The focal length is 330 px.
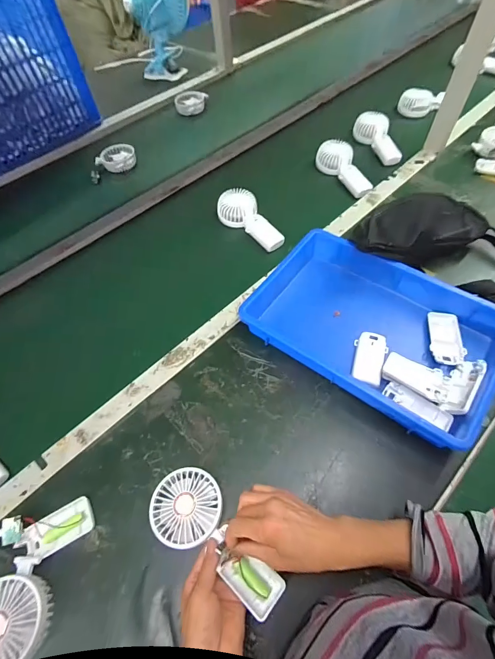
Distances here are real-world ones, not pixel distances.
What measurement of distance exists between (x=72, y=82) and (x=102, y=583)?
1182 millimetres

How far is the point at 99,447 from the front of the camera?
494 mm

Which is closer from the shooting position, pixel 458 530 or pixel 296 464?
pixel 458 530

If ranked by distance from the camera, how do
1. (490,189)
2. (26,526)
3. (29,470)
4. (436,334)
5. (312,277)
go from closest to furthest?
(26,526)
(29,470)
(436,334)
(312,277)
(490,189)

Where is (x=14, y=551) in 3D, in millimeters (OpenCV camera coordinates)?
(-297, 283, 421)

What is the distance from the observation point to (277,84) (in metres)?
1.471

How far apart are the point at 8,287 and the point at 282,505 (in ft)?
2.337

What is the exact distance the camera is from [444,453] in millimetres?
450

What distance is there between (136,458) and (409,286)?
535 mm

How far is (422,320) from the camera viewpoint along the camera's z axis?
1.896 ft

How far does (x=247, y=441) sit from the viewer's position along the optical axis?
48.9 centimetres

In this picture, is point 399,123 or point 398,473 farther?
point 399,123

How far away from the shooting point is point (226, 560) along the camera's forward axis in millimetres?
371

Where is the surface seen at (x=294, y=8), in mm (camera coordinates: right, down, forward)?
(261, -1805, 1855)

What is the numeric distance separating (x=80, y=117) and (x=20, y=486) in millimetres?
1021

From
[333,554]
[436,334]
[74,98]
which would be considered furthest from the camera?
[74,98]

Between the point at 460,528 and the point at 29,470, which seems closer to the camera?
the point at 460,528

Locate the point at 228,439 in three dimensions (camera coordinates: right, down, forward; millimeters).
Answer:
(-29, 164, 492)

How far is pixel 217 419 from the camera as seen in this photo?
1.668 ft

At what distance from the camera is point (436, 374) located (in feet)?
1.638

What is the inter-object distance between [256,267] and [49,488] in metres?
0.547

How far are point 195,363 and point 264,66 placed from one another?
139.3cm

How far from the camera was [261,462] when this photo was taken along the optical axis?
18.67 inches
